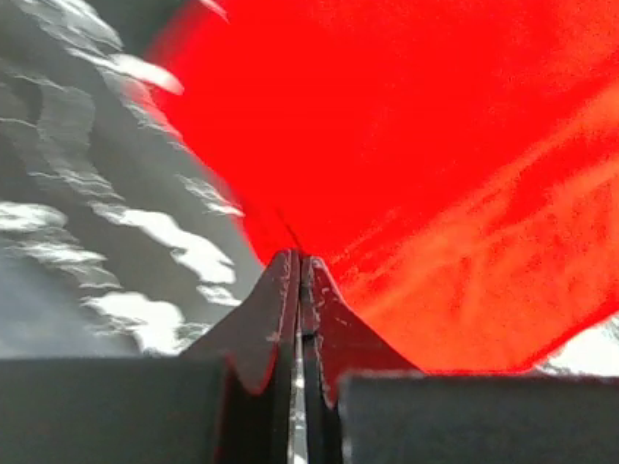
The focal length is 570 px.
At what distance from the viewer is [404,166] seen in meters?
0.261

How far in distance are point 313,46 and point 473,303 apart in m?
0.151

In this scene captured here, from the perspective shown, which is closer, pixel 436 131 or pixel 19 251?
pixel 436 131

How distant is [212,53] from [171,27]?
0.068 ft

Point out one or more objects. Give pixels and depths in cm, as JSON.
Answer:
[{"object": "red cloth", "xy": [498, 87], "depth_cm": 24.0}]

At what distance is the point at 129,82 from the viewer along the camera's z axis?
0.840ft

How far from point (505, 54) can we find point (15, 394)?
238 mm

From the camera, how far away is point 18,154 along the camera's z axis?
0.915 ft

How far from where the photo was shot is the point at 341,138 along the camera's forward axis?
0.258m

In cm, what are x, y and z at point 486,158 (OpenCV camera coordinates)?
(8.0, -3.3, 25.6)

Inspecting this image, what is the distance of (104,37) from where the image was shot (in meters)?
0.247

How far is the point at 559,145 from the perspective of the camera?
0.818 feet

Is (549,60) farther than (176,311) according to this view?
No

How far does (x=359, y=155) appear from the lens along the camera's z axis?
0.857ft

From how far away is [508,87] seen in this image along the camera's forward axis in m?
0.240

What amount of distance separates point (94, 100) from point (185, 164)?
51 millimetres

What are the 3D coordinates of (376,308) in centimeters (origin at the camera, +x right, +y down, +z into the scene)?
(3.5, 3.9, 29.9)
